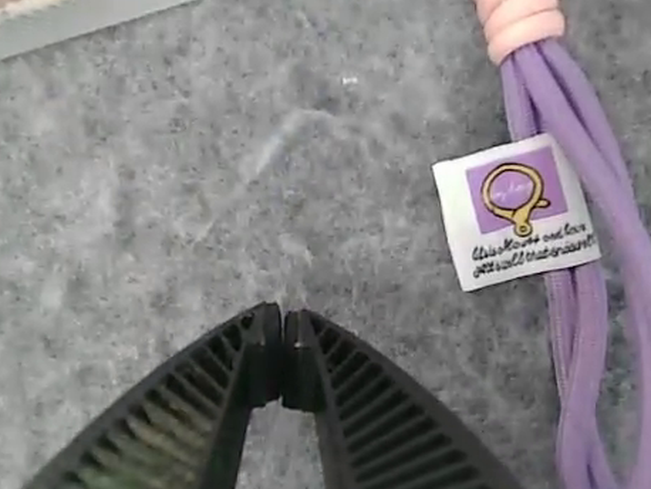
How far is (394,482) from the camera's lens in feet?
0.29

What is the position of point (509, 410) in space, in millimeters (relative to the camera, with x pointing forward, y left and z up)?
(139, -40, -36)

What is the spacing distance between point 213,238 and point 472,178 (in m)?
0.06

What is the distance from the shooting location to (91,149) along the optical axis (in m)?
0.14

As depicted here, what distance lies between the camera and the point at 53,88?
0.14 meters

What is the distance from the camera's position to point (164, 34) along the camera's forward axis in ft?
0.47

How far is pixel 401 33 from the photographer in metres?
0.14

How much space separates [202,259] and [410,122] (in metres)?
0.06

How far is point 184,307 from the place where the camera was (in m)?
0.14

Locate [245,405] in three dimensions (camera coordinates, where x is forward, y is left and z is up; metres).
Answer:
(0.116, 0.014, -0.029)

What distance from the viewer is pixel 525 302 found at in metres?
0.14

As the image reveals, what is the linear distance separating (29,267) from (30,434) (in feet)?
0.11

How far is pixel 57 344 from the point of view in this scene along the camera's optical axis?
0.14 metres

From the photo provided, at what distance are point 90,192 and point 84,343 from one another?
32mm

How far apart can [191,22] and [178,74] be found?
0.041 feet

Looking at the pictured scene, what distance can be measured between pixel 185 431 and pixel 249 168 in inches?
2.46

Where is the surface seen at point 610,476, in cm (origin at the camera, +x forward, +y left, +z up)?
(13.2, -5.8, -4.7)

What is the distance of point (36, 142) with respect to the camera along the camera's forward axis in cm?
14.0
